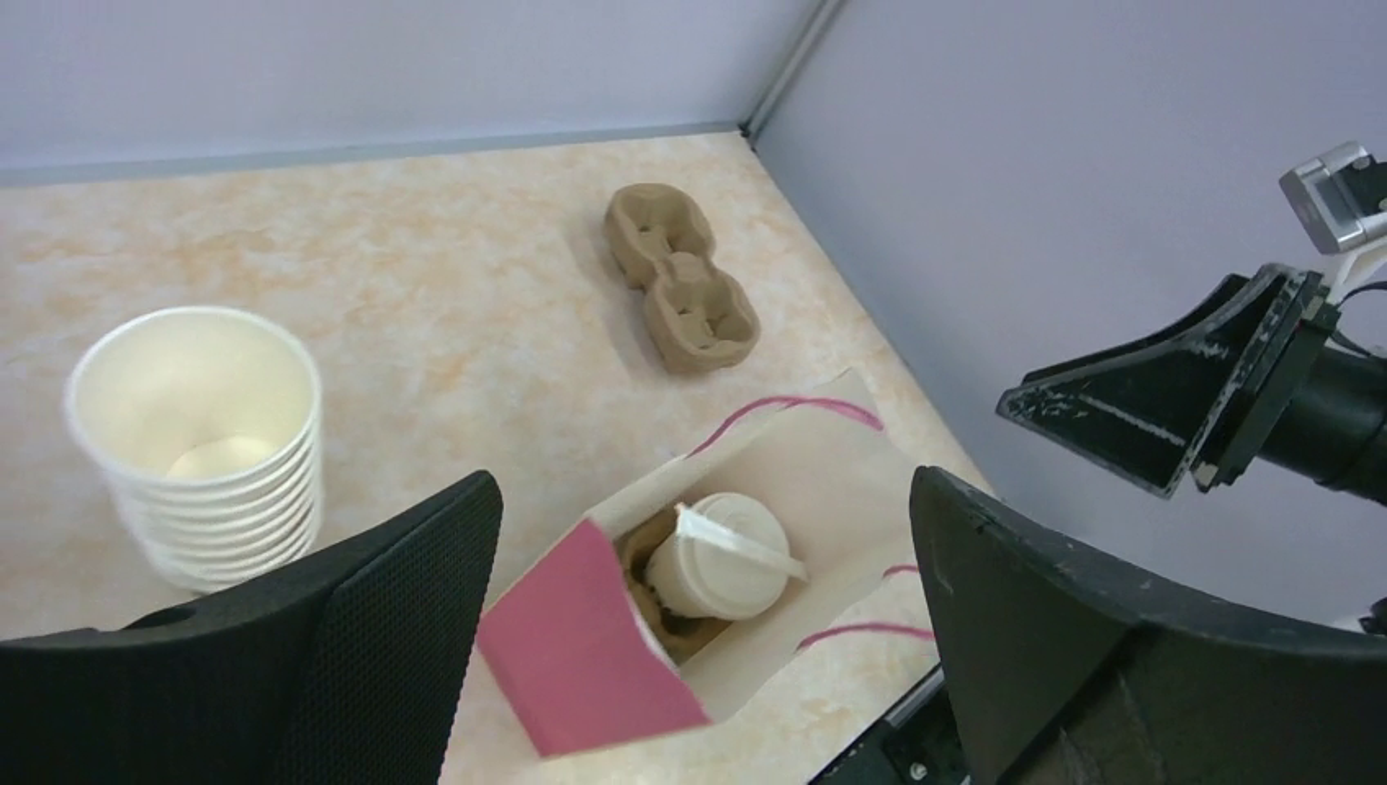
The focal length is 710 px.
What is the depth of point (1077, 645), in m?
0.082
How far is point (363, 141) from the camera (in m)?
0.711
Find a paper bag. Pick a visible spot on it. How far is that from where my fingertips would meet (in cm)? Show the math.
Where the fingertips would meet: pixel (705, 484), depth ≈ 14.9 cm
Paper bag: pixel (802, 453), depth ≈ 49.0 cm
Forward = object depth − fingertip depth = 49.0 − 14.9 = 34.1 cm
Right of the fingertips ≈ 6.7 cm
Down from the fingertips ≈ 2.3 cm
Distance = √(forward² + right² + down²) = √(34.1² + 6.7² + 2.3²) = 34.8 cm
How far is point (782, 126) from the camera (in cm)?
102.8
